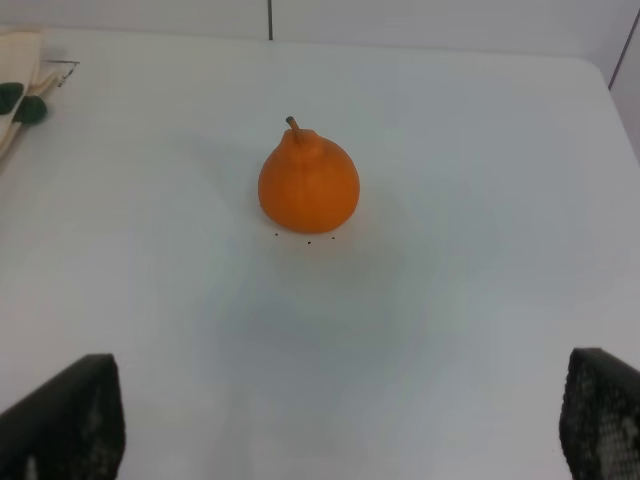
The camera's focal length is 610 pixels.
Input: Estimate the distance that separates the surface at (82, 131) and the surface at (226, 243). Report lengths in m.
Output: 0.208 m
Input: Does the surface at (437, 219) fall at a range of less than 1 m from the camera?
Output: yes
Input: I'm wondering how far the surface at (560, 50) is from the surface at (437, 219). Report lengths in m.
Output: 0.318 m
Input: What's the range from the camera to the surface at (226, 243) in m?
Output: 0.496 m
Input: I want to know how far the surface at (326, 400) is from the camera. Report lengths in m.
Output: 0.403 m
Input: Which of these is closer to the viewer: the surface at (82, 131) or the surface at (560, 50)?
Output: the surface at (82, 131)
